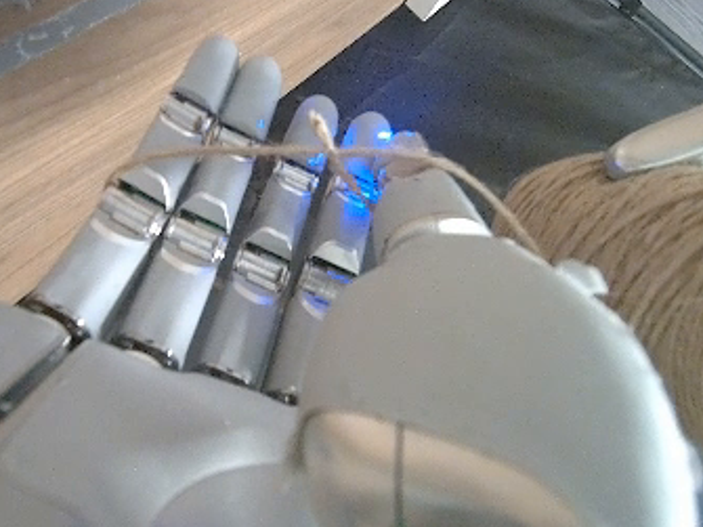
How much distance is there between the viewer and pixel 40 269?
37.4 centimetres

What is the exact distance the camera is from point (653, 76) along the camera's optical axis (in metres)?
0.971

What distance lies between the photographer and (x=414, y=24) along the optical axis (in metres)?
0.822

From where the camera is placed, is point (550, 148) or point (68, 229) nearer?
point (68, 229)

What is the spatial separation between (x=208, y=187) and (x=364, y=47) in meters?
0.708

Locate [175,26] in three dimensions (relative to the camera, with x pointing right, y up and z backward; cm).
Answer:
(-12.2, 15.2, -30.4)

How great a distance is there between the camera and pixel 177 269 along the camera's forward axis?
99mm

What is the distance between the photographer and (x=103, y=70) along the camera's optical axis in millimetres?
268

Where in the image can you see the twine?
(252, 152)

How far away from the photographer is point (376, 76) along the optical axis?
74.1cm

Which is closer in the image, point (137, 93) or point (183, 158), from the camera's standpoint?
point (183, 158)

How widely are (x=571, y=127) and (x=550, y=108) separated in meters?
0.043

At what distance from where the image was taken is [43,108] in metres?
0.242

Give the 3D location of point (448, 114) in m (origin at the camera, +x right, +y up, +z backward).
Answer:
(0.137, 0.211, -0.767)

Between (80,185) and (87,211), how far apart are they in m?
0.047

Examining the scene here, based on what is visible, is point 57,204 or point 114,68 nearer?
point 114,68

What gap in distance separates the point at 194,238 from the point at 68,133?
0.244 m

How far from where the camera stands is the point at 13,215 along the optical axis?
11.34 inches
